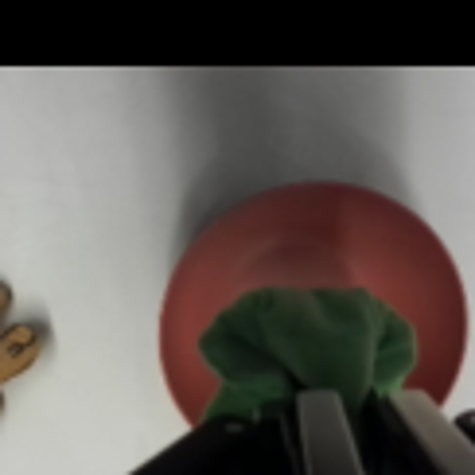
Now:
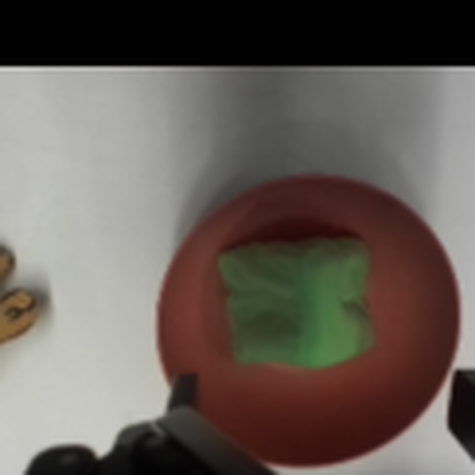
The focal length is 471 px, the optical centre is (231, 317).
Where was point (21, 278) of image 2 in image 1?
[19, 312]
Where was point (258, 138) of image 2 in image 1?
[245, 149]
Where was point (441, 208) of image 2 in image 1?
[436, 201]
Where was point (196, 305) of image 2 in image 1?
[199, 323]
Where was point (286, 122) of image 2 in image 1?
[271, 130]
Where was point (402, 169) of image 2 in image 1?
[394, 166]
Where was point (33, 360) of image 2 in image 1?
[40, 392]
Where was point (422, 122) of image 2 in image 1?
[409, 117]
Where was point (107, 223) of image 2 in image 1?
[101, 249]
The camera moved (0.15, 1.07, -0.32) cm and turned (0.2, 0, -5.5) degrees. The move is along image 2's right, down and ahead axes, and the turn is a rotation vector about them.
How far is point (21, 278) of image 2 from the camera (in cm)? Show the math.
Same point in image 1: (19, 312)
Lens distortion: small
Without the rotation = (19, 312) rotated by (-0.2, 0, 5.5) degrees = (20, 293)
Disparity in y = 293 - 278 = 15 px
Pixels from centre = 293 - 317 = -24 px
Depth = (focal length · move down - pixels from centre · move ahead) / disparity = (471 · 1.07 - (-24) · (-0.32)) / 15 = (503.97 - 7.68) / 15 = 496.29 / 15 = 33.1 cm
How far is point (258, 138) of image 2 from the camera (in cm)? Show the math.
Same point in image 1: (245, 149)
Lens distortion: small
Without the rotation = (245, 149) rotated by (-0.2, 0, 5.5) degrees = (261, 153)
Disparity in y = 153 - 138 = 15 px
Pixels from centre = 153 - 317 = -164 px
Depth = (focal length · move down - pixels from centre · move ahead) / disparity = (471 · 1.07 - (-164) · (-0.32)) / 15 = (503.97 - 52.48) / 15 = 451.49 / 15 = 30.1 cm
